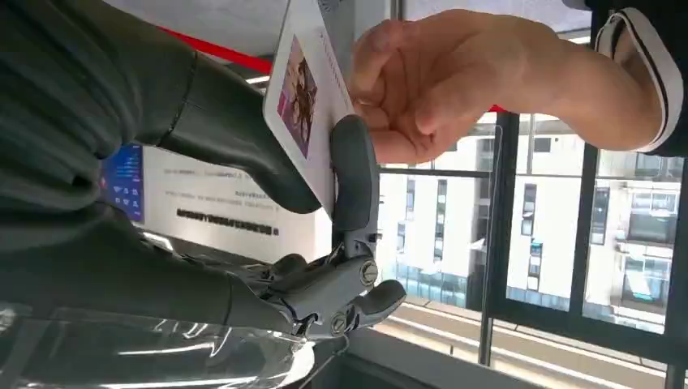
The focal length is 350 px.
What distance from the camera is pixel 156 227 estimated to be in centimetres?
426.5

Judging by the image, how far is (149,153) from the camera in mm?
4377

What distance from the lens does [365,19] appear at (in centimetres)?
128.2
